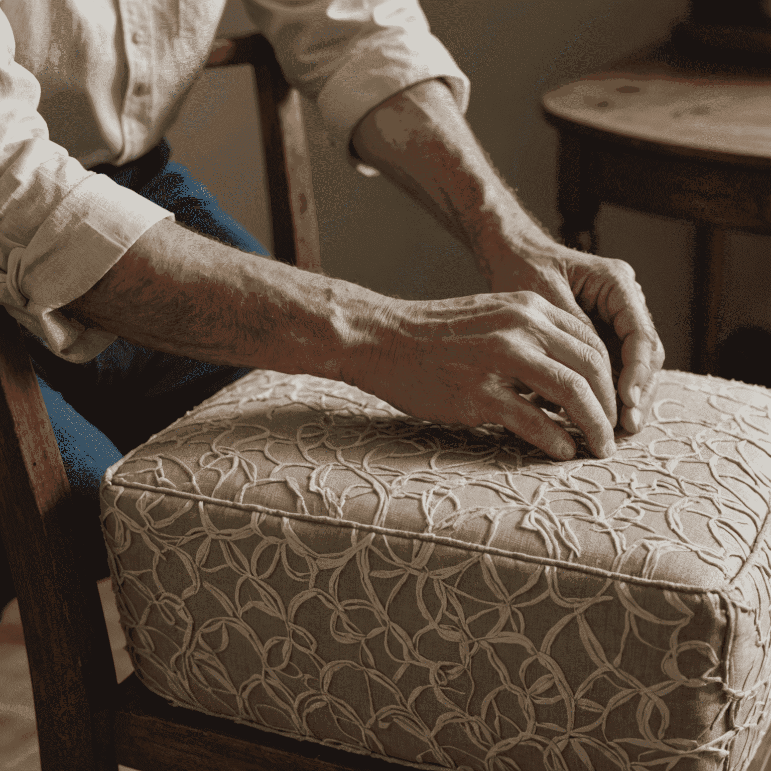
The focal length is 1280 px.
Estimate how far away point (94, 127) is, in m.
1.189
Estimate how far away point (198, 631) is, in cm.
99.3
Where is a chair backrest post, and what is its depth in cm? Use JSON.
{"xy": [279, 151], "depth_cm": 140.0}
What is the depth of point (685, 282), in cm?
187.7
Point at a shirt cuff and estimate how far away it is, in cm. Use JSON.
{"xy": [383, 81], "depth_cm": 125.5}
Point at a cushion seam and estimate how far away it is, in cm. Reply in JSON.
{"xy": [431, 537], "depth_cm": 91.1}
